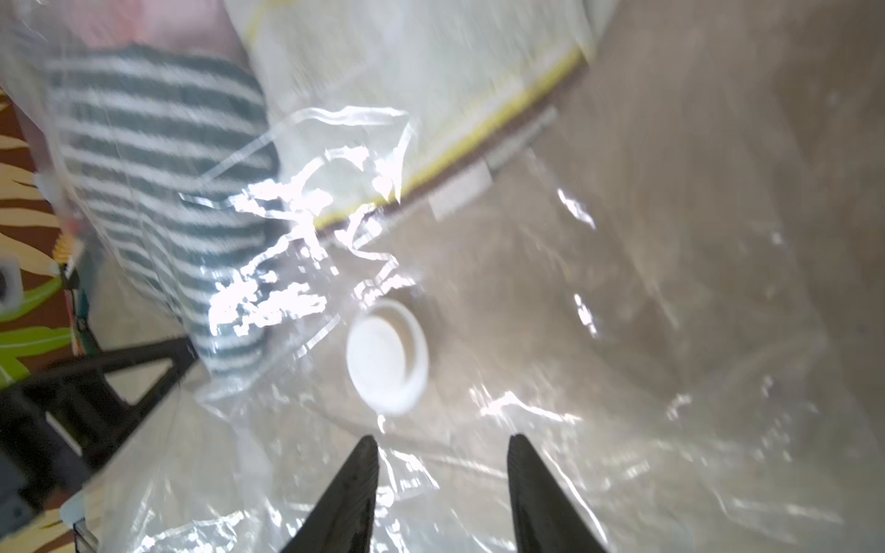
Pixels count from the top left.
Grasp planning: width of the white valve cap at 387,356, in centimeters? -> approx. 4 centimeters
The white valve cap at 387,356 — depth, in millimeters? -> approx. 152 millimeters
